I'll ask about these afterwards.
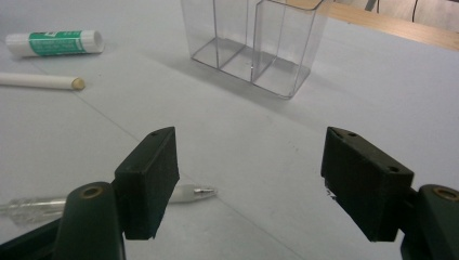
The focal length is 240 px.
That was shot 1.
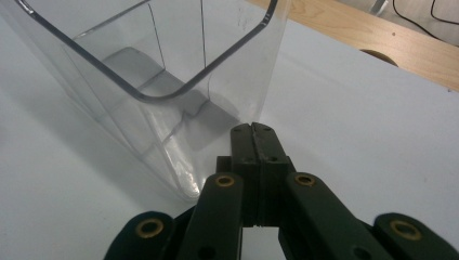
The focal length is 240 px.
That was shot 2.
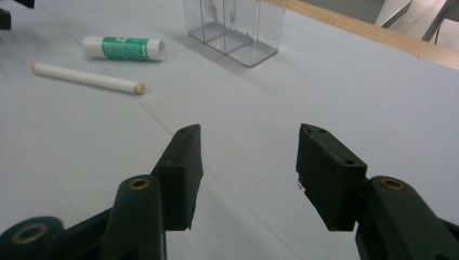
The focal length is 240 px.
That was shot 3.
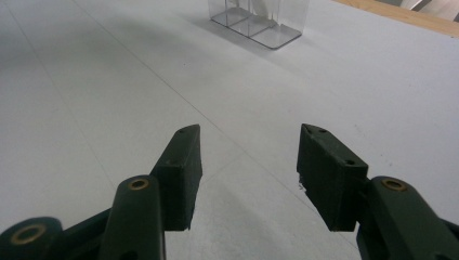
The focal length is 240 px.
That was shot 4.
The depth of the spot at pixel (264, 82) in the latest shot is twenty-four centimetres.
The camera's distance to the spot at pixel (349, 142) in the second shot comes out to fifteen centimetres.
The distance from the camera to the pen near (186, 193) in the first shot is seventeen centimetres.
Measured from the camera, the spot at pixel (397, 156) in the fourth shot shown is eighteen centimetres away.
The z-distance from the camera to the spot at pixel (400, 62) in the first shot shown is twenty-seven centimetres.
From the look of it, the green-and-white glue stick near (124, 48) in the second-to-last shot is twenty-eight centimetres from the camera.
